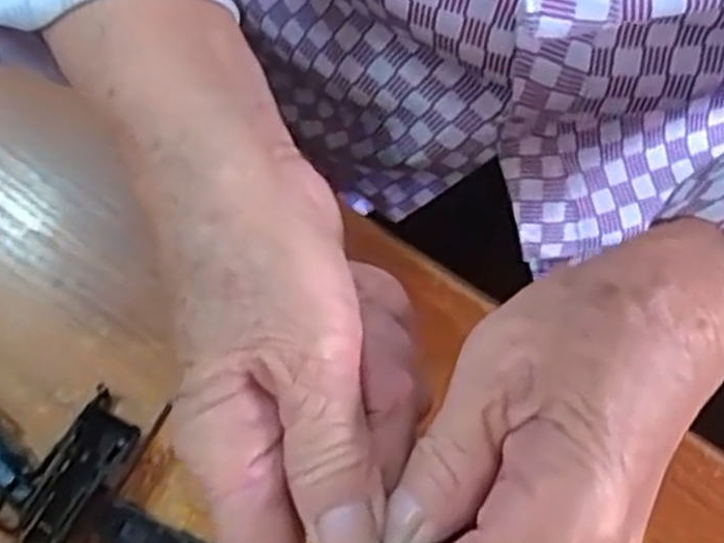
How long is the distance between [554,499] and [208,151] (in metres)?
0.121

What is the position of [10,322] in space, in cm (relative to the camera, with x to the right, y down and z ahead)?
(-13.1, 1.9, 32.1)

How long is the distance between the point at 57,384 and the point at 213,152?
0.463 ft

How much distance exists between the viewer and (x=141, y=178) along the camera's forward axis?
0.742 ft

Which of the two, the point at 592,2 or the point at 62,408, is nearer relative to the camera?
the point at 592,2

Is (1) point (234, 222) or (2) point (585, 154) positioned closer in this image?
(1) point (234, 222)

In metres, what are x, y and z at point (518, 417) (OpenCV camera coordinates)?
(0.039, 0.036, 0.205)

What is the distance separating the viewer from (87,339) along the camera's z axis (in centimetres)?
31.8

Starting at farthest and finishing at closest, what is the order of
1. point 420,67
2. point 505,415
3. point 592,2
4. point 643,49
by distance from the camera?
point 420,67
point 643,49
point 592,2
point 505,415

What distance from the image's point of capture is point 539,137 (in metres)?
0.352

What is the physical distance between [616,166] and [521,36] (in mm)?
100

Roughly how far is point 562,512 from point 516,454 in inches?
0.70

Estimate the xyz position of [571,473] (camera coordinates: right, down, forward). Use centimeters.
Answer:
(4.8, 4.6, 18.7)

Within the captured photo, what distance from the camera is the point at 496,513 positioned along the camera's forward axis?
19.1 centimetres

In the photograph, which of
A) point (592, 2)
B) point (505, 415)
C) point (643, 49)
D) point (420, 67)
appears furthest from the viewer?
point (420, 67)

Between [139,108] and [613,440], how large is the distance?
14.9 centimetres

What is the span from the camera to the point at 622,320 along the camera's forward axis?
0.202 metres

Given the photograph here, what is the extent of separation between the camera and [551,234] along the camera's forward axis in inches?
14.63

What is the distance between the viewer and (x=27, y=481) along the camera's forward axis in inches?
11.62

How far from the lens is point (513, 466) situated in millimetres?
196

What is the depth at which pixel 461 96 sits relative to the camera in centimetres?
34.6

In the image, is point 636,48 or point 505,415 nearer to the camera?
point 505,415

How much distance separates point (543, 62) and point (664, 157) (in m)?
0.105
